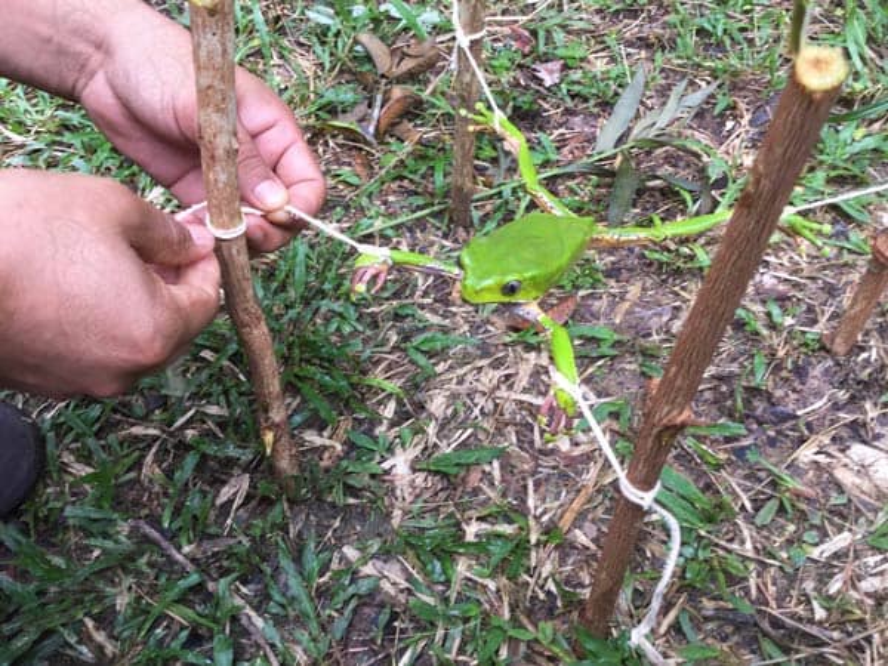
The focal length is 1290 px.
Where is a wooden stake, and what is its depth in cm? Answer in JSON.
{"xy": [720, 304], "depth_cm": 79.5}
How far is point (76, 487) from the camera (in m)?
1.200
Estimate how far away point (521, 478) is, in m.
1.189
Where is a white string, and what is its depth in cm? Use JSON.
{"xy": [295, 213], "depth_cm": 106.0}
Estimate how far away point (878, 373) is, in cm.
123.8
